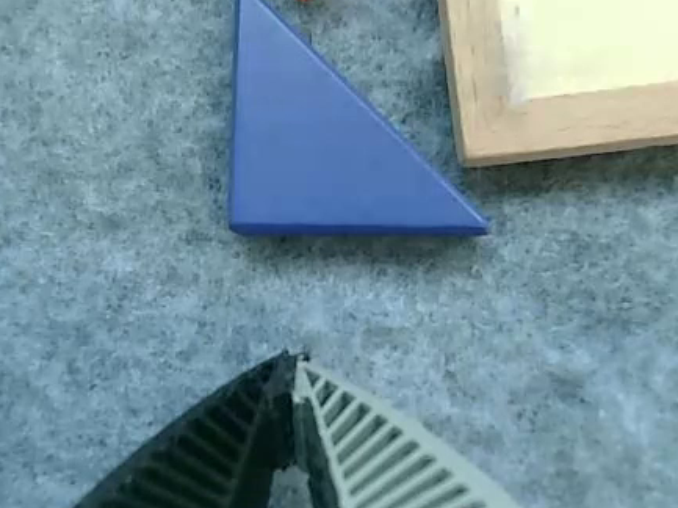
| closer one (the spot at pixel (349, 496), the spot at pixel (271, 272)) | spot at pixel (349, 496) |
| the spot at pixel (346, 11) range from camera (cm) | 14.0 |
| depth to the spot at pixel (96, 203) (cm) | 13.8 |
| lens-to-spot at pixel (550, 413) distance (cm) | 13.0 |
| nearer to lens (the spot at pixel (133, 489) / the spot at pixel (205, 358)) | spot at pixel (133, 489) |
